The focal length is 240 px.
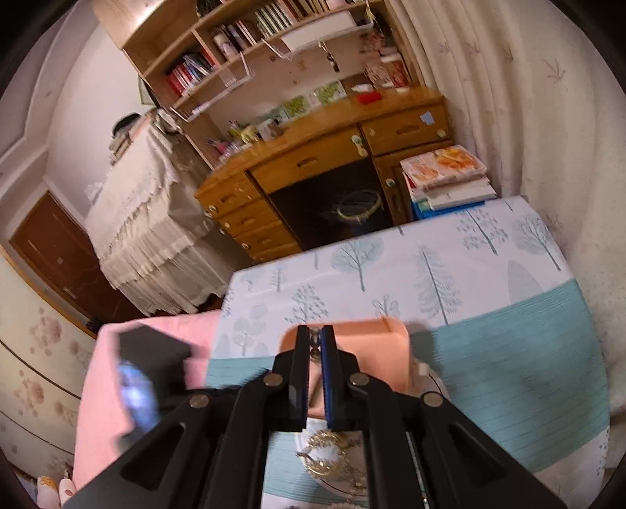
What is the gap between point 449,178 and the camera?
57.8 cm

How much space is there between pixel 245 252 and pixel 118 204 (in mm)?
1014

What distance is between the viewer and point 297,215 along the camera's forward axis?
1240 millimetres

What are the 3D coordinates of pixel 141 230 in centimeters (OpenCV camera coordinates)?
(-106.4, -24.5, 117.5)

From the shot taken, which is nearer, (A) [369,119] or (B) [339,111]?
(A) [369,119]

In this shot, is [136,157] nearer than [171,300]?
Yes

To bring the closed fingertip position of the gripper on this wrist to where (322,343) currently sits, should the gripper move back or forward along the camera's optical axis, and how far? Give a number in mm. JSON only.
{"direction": "back", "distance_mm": 23}

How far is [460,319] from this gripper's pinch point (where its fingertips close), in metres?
0.242

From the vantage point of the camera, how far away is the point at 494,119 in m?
0.444

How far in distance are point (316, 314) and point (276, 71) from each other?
1.321 m

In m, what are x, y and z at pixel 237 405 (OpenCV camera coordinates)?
(-0.024, 0.042, 0.063)

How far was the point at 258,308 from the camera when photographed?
0.458 metres

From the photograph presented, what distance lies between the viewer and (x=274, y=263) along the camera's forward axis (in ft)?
1.710

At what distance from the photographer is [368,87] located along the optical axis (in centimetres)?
91.2

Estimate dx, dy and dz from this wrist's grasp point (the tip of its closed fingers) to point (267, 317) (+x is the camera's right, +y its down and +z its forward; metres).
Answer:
(-0.089, 0.052, 0.306)

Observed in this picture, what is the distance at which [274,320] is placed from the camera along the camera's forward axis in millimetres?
423

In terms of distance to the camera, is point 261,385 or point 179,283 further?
point 179,283

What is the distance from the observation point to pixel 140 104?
0.780 metres

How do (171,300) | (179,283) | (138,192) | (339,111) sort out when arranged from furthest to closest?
(171,300) > (179,283) > (138,192) > (339,111)

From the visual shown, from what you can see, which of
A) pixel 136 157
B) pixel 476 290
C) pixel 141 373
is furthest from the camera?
pixel 136 157

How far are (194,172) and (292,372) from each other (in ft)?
4.538

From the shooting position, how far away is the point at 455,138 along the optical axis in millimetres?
710

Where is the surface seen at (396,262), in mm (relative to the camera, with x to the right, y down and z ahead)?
(134, -13, 376)

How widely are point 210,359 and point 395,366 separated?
360 millimetres

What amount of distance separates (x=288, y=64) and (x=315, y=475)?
5.113 ft

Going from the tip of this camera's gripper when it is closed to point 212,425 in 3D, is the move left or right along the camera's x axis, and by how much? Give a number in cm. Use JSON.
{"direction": "left", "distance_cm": 3.5}

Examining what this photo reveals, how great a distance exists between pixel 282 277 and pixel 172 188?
1.001m
